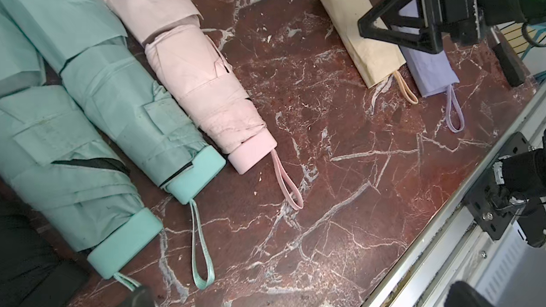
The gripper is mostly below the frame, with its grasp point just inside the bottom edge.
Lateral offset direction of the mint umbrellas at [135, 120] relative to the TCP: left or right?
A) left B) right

A

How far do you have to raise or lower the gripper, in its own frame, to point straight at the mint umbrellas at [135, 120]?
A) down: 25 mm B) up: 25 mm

A

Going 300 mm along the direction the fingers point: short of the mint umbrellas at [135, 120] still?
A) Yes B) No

B

